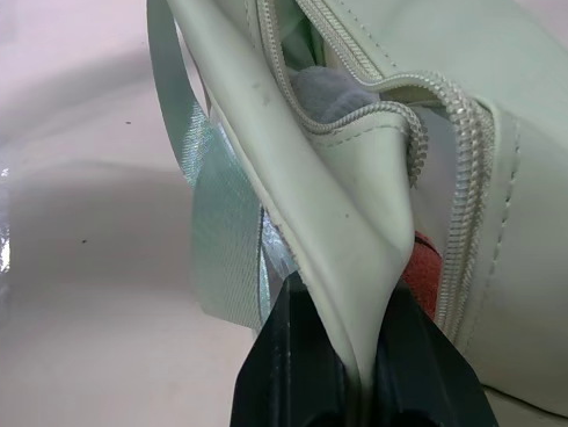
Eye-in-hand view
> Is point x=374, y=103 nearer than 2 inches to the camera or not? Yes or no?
No.
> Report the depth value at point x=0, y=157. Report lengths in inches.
~12.9 inches.
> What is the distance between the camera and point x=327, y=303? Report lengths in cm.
~6.3 centimetres.
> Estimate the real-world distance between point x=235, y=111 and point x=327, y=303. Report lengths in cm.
~3.7 centimetres.
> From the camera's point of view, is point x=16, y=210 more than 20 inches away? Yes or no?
No.
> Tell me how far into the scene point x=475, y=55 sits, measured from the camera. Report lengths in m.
~0.097 metres.
